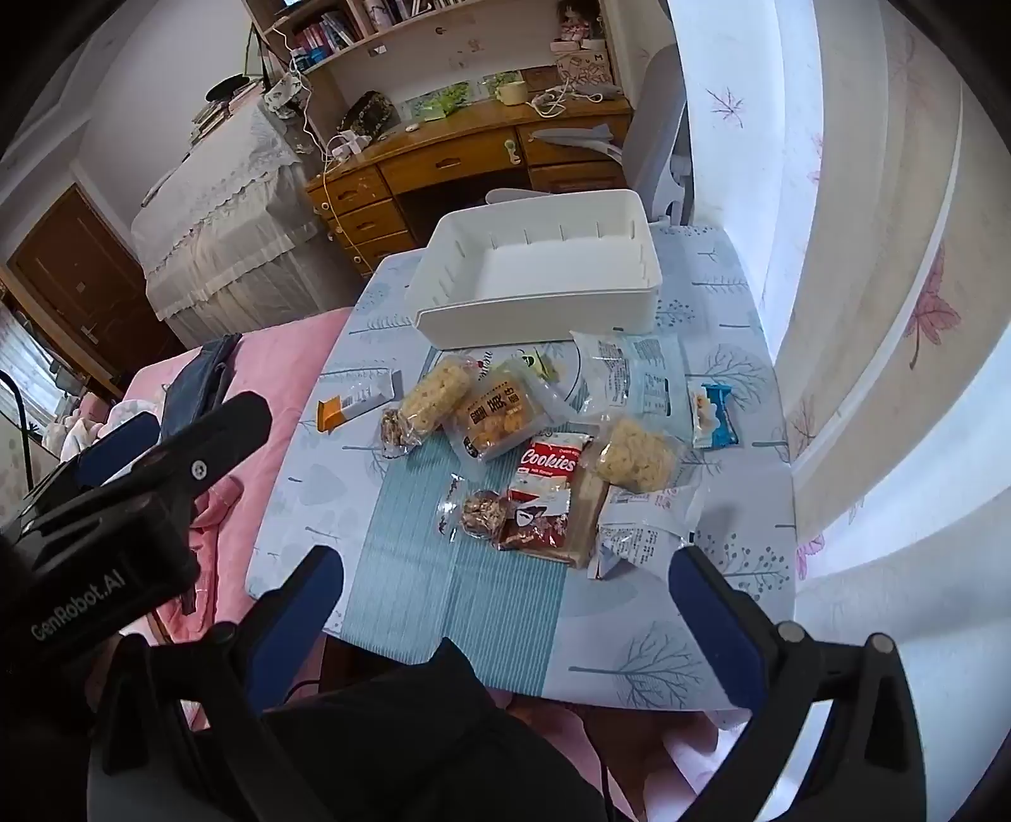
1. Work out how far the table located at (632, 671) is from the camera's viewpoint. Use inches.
11.0 in
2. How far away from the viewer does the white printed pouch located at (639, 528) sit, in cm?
28.3 cm
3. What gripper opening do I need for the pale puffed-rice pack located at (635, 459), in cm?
5.6 cm
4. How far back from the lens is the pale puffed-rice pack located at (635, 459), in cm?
33.3 cm
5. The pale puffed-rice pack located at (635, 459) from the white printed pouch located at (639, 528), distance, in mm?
72 mm
